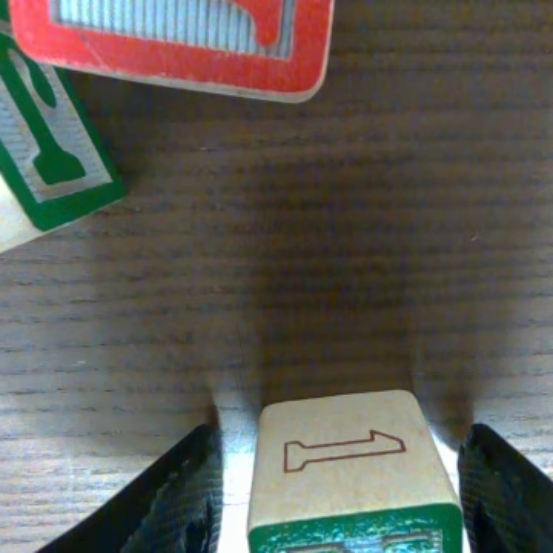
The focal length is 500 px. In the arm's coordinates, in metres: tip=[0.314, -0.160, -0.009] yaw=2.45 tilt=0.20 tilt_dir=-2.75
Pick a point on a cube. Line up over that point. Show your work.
Cube: pixel (352, 490)
Where the gripper would land: (331, 445)
Gap right in the image ≈ 0.000 m
Gap up in the image ≈ 0.011 m (as if seen from straight overhead; perspective puts the point's pixel below the landing spot)
Image right, in the arm's axes = (cos(yaw), sin(yaw)) = (cos(2.45), sin(2.45)) = (-0.770, 0.638)
Image up, in the arm's axes = (-sin(yaw), cos(yaw)) = (-0.638, -0.770)
Move = gap right * image right + gap up * image up = 0.000 * (-0.770, 0.638) + 0.011 * (-0.638, -0.770) = (-0.007, -0.008) m
New position = tip + move = (0.314, -0.160) + (-0.007, -0.008) = (0.307, -0.168) m
Distance to move = sqrt((-0.007)^2 + (-0.008)^2) = 0.011 m
Lined up already (within 0.02 m)? 0.011 < 0.02, so yes
